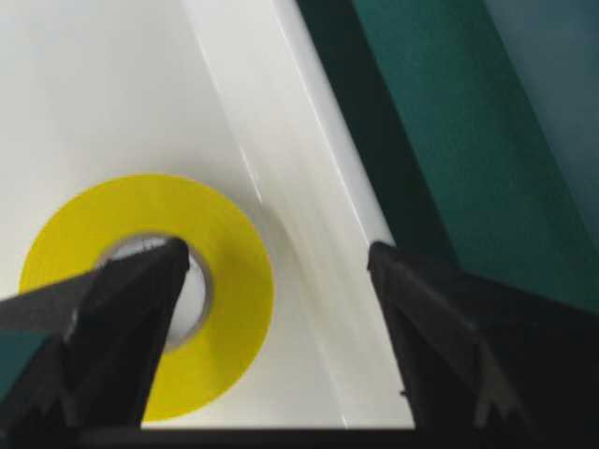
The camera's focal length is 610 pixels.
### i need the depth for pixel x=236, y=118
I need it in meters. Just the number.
0.211

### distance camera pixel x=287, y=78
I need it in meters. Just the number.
0.172

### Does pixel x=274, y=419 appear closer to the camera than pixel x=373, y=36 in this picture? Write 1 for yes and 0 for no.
1

